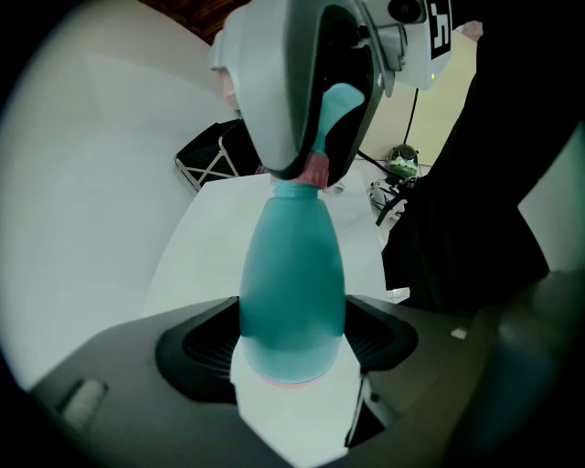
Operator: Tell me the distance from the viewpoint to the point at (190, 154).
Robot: 809 mm
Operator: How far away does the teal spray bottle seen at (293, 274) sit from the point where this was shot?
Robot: 58 mm
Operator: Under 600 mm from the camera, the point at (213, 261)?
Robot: yep
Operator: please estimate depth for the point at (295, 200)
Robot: 64 mm
